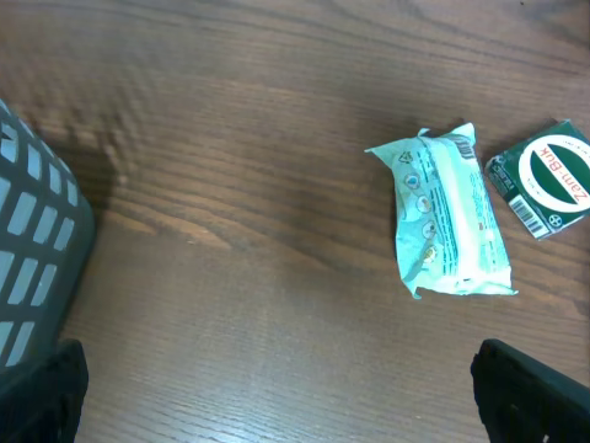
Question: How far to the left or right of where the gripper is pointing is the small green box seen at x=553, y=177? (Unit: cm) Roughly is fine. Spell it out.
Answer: Nineteen centimetres right

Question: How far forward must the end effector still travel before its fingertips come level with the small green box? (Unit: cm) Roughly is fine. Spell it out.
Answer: Eighteen centimetres

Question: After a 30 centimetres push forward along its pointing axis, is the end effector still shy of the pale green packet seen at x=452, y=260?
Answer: No

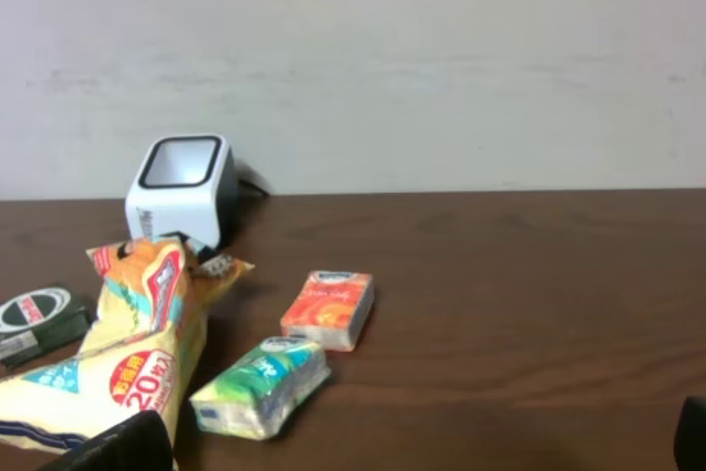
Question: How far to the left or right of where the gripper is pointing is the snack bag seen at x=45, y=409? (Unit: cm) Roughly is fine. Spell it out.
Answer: Nineteen centimetres left

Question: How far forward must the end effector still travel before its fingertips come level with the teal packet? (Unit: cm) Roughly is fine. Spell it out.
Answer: Fifteen centimetres

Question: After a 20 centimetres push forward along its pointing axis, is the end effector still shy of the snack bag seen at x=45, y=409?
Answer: No

